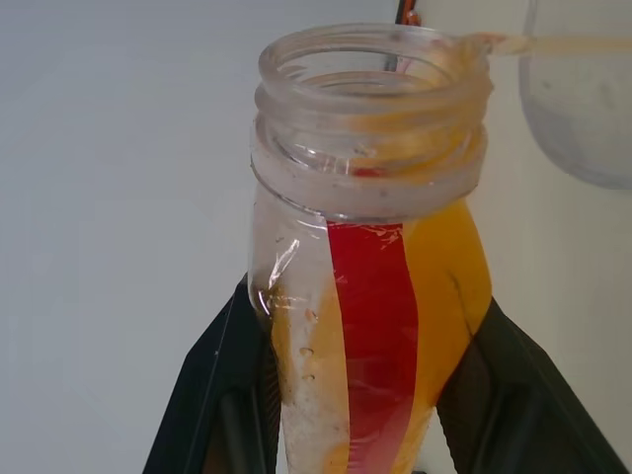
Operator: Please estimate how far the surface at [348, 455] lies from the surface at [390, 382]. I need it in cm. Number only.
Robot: 2.6
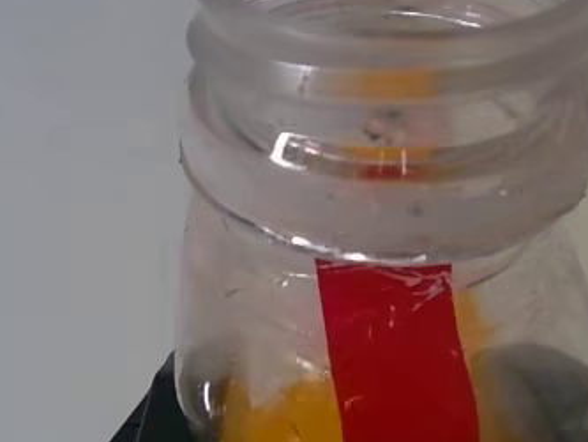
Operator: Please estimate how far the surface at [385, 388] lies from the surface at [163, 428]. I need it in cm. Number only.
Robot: 2.3
